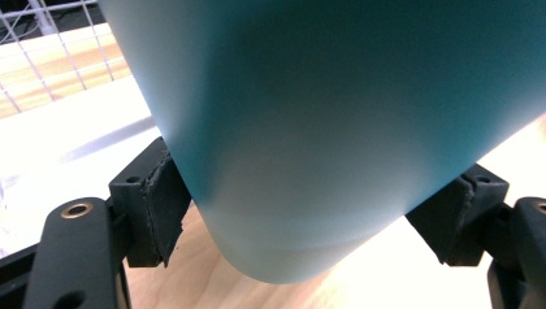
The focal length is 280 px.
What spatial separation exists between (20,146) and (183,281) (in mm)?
162

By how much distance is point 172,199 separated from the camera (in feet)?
0.281

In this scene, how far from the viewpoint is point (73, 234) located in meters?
0.060

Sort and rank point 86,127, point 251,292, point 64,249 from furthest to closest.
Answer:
1. point 86,127
2. point 251,292
3. point 64,249

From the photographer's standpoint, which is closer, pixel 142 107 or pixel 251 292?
pixel 251 292

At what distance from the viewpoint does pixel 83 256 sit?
0.180 ft

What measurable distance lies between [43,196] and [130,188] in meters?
0.162

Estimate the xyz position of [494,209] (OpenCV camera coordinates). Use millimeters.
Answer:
(59, 15, 74)

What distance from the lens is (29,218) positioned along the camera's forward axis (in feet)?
0.570

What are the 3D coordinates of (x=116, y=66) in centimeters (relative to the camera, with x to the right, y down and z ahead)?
(-16.5, -9.2, 29.6)

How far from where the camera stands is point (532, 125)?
31.5 cm

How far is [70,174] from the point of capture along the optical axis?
19.7 centimetres

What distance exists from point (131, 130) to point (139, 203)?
0.177 metres

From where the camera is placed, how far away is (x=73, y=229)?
62 mm

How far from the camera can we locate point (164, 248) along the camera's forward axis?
0.269 ft

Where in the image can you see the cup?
(334,129)

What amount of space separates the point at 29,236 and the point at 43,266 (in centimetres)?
15.7

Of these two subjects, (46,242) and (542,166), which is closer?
(46,242)
